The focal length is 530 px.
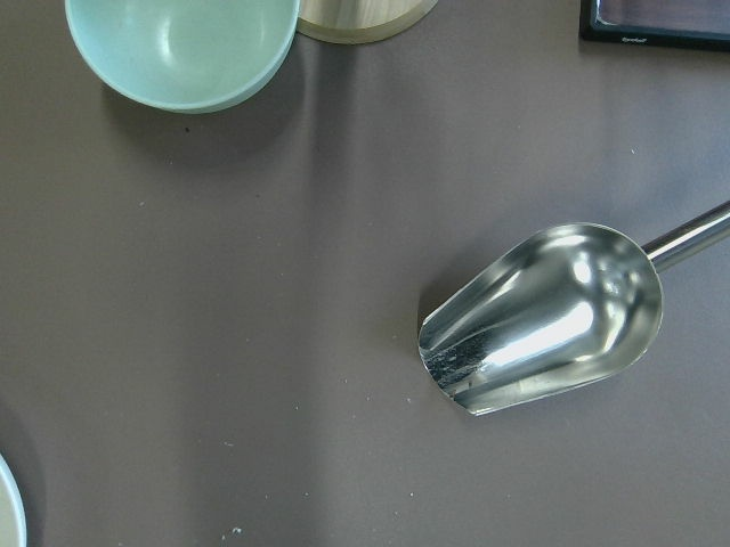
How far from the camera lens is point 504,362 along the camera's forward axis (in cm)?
32.9

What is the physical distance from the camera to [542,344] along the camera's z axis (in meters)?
0.324

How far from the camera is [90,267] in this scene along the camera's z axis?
353 mm

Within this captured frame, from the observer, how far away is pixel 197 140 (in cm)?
35.5

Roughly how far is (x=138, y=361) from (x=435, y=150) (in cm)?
24.3

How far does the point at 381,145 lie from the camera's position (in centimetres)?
35.5

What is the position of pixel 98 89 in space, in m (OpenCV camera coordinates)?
(-0.181, -0.123, 0.355)

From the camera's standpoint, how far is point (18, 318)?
1.154 ft

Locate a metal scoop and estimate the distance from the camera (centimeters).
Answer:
(548,318), 32.1 centimeters

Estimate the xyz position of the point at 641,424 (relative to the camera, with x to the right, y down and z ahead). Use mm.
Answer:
(183, 102, 350)

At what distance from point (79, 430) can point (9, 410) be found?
0.049m

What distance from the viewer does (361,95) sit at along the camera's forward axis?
35.6 cm

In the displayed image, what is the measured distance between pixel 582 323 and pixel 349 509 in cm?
19.2

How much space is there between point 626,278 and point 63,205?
362 mm

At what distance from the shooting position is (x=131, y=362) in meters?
0.351
